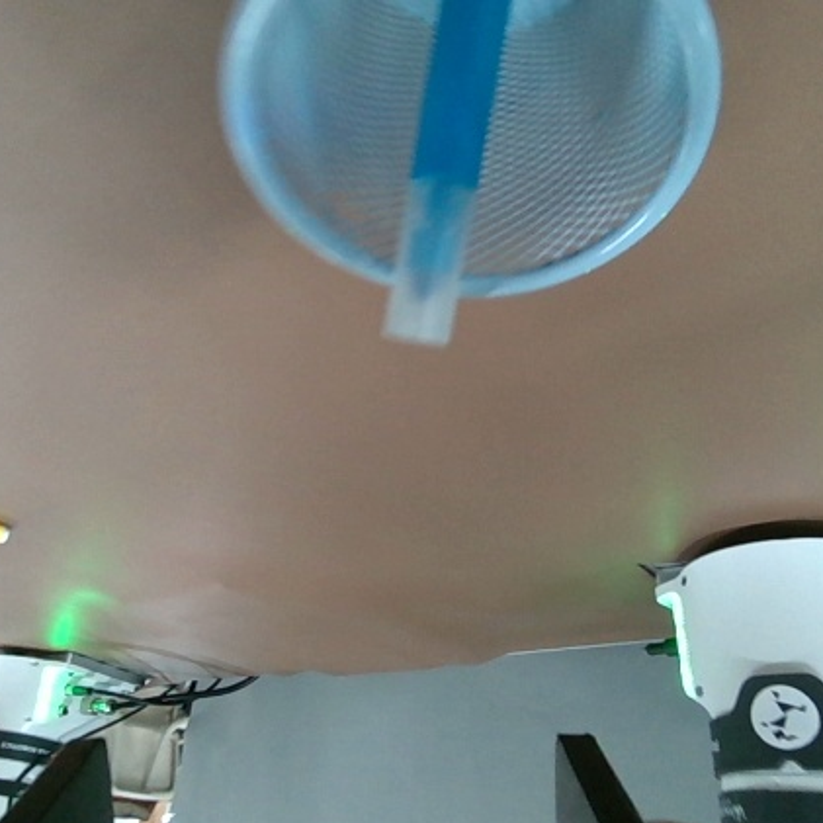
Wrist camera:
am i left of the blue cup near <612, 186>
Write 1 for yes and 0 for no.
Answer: 1
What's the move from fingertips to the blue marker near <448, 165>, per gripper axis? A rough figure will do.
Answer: Right 25 mm, then up 126 mm, then forward 16 mm
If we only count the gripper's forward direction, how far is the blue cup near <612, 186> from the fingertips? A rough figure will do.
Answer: 15 mm
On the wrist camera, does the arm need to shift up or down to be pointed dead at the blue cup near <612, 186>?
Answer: Up
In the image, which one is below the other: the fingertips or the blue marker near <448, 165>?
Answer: The fingertips
